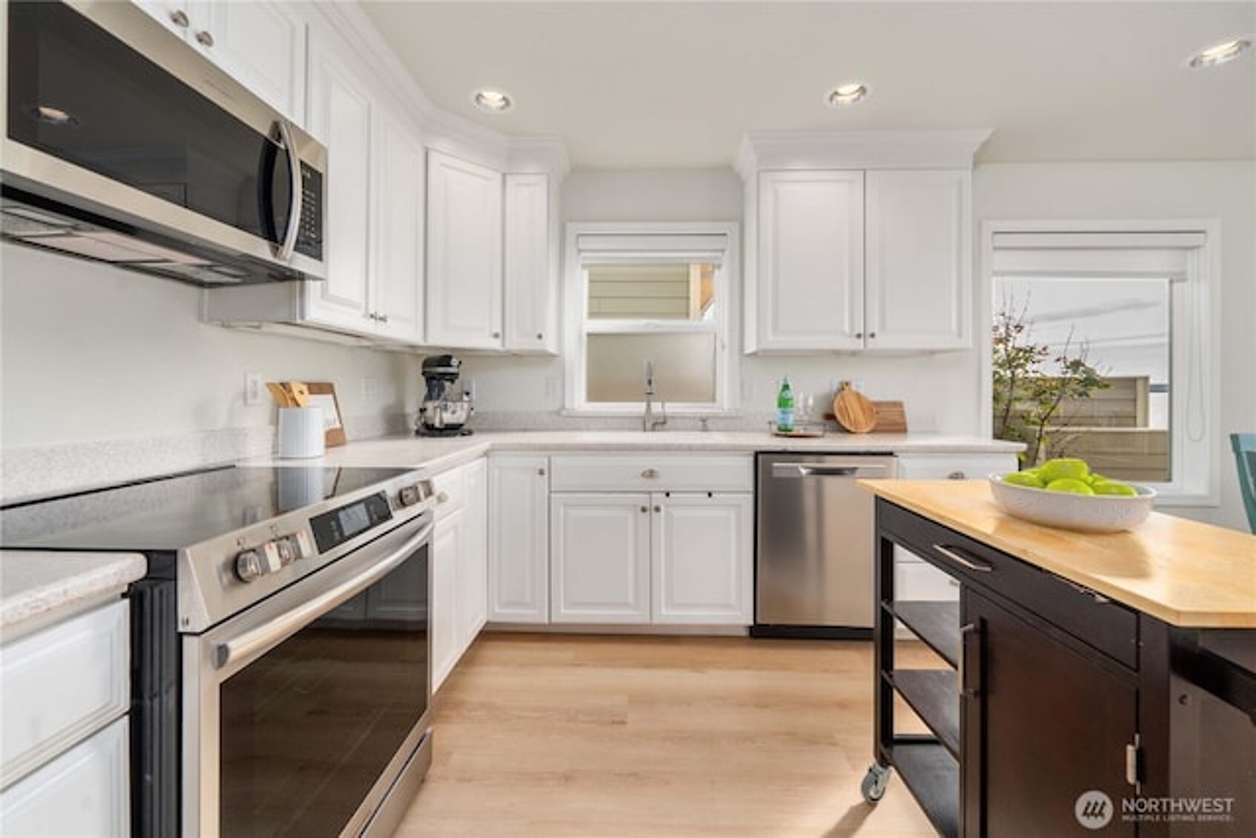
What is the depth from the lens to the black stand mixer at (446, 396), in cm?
270.5
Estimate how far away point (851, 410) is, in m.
3.01
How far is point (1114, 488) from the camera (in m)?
1.04
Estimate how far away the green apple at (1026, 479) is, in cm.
115.4
